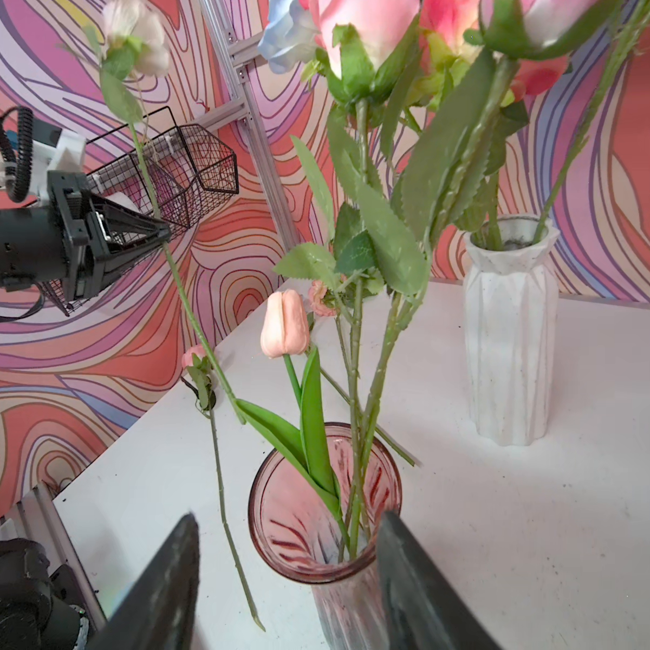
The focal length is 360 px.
In the pointing direction, the distance still to close between the jaws and the white vase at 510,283 is 23.3 centimetres.
Centering the tool tip on the pink flower at 286,330 calls for a sideways translation of 0.6 centimetres right.
In the photo, the white vase is found to the right of the gripper.
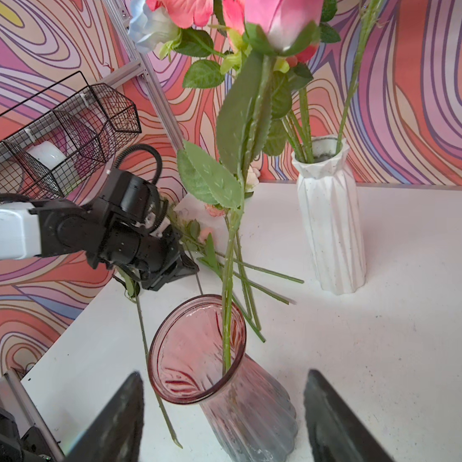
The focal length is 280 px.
In the pointing direction, the distance still to close between the jaws and the white vase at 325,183 is 27.6 centimetres.
Centering the tool tip on the white vase calls for a sideways translation of 13.9 centimetres right.
In the photo, the pink flower at 283,1 is found to the right of the gripper.
